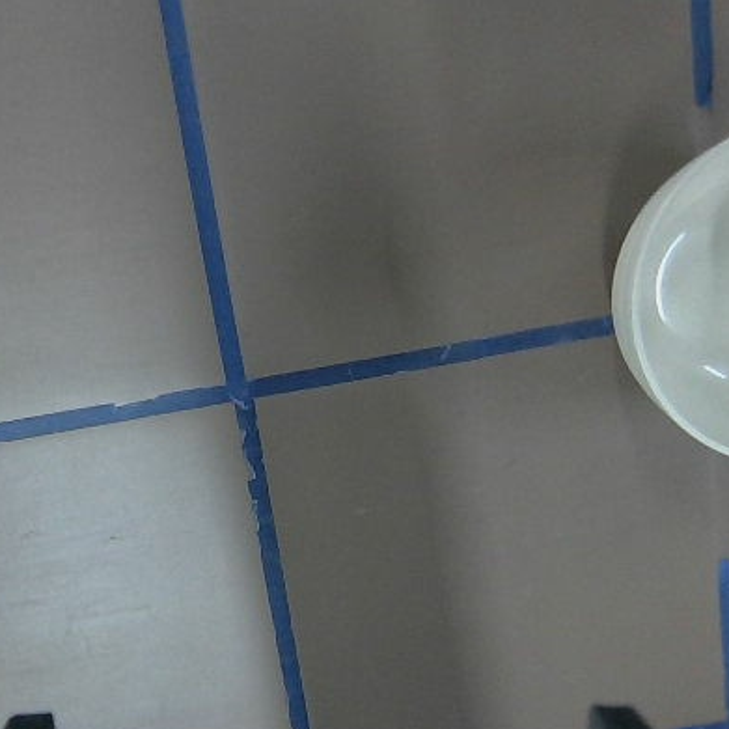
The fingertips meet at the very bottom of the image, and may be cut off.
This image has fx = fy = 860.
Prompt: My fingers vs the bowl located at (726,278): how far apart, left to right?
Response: right by 0.222 m

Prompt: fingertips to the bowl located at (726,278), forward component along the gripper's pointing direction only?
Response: 0.282 m

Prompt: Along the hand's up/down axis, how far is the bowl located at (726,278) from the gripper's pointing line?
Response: up by 0.095 m

